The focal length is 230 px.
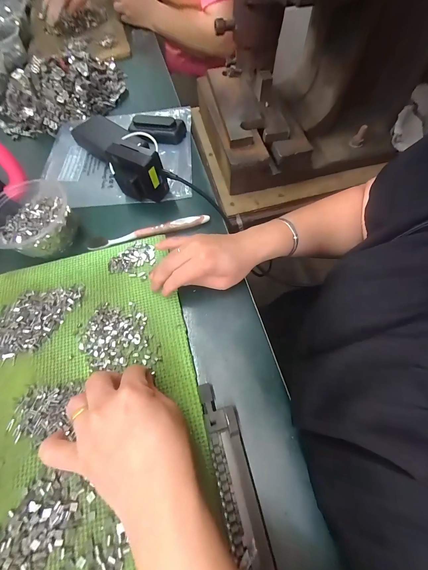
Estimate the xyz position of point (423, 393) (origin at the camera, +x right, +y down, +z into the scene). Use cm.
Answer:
(12.6, 6.5, 13.6)

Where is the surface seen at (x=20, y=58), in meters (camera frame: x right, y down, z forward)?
(-0.505, -0.592, 0.589)

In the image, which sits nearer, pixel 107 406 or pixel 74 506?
pixel 107 406

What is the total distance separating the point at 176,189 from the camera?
37.8cm

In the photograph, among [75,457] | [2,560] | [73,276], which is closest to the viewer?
[75,457]

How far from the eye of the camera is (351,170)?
38.6 cm

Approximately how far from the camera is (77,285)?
306mm

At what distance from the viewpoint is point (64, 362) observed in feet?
0.870

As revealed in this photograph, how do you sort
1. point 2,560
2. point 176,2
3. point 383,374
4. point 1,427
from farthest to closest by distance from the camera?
point 176,2 > point 1,427 > point 2,560 > point 383,374

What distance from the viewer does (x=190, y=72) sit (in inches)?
29.35

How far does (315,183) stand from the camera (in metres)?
0.384

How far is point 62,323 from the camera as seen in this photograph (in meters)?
0.285

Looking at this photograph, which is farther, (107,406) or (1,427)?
(1,427)

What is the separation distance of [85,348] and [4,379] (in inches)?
3.80

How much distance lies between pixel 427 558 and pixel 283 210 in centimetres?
37.1

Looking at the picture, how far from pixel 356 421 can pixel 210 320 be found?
6.99 inches

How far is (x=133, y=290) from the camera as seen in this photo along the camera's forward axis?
0.299 meters

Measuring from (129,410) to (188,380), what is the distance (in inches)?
3.47

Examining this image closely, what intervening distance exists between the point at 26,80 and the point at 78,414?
64.0cm

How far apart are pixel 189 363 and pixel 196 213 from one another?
243 millimetres

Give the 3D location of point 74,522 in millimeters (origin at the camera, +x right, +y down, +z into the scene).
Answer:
(-126, 215, 204)

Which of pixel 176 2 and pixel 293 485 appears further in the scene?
pixel 176 2

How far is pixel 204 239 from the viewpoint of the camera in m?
0.276
